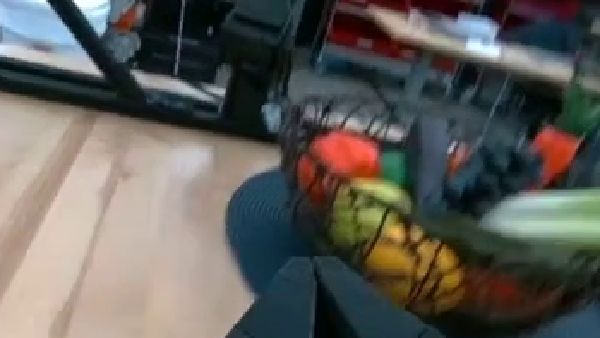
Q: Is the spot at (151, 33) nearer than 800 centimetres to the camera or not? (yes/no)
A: yes
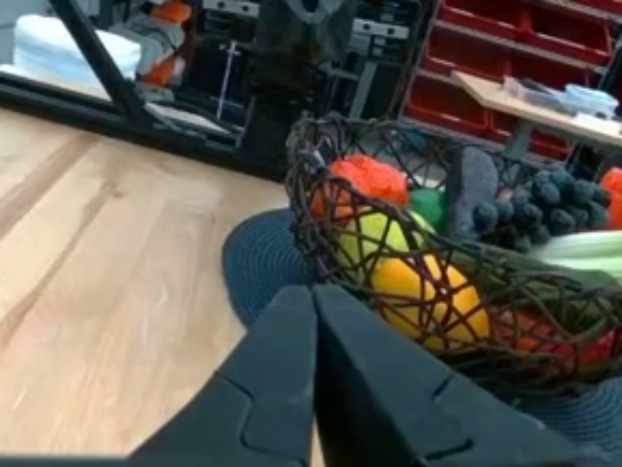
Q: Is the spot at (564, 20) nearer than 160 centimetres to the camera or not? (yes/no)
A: no
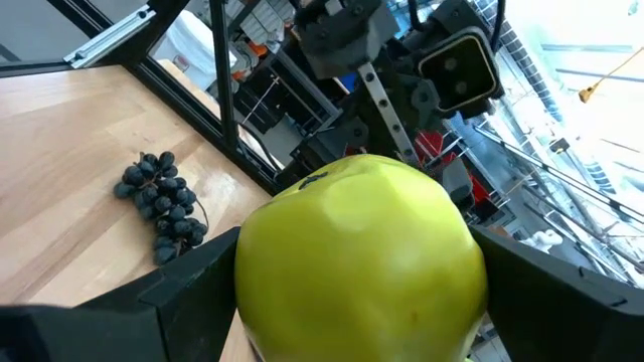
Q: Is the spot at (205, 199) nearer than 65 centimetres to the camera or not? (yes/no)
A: yes
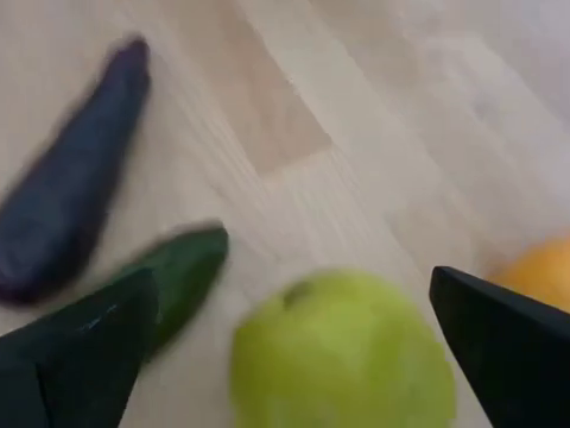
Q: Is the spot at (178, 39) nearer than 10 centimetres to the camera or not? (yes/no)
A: no
